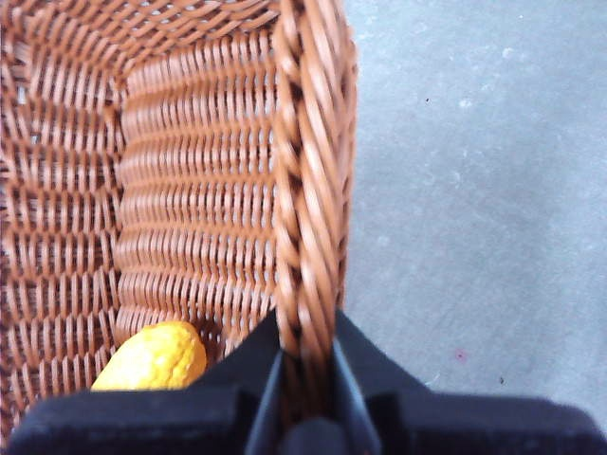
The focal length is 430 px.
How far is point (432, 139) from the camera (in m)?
0.457
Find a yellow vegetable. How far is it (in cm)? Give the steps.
Position in the image: (154, 356)
Endpoints: (112, 356), (206, 353)
Span in pixels = √((206 - 112)² + (356 - 353)²) = 94 px
Physical span ≈ 3.9 cm
Depth = focal length × physical span / span in pixels = 430 × 3.9 / 94 = 17.8 cm
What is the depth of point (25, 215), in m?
0.205
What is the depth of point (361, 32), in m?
0.528
